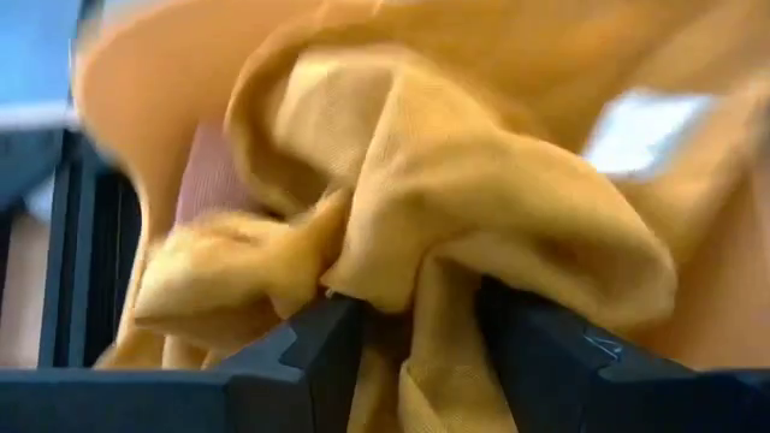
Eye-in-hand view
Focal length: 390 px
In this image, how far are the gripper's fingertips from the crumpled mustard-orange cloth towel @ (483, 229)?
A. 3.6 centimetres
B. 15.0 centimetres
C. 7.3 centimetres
A.

